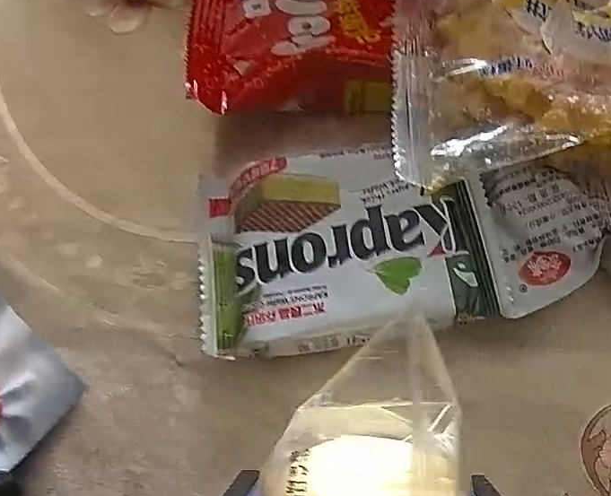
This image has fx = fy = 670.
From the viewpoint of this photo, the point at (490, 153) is 0.169 metres away.
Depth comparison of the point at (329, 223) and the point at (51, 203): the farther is the point at (51, 203).
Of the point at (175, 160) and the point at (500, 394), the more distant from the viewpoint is the point at (175, 160).
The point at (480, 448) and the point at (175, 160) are 0.133 metres apart.
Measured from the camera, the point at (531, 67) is 0.172 metres away.
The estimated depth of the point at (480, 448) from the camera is 0.173 metres.
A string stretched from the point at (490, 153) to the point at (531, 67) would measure 0.029 metres.
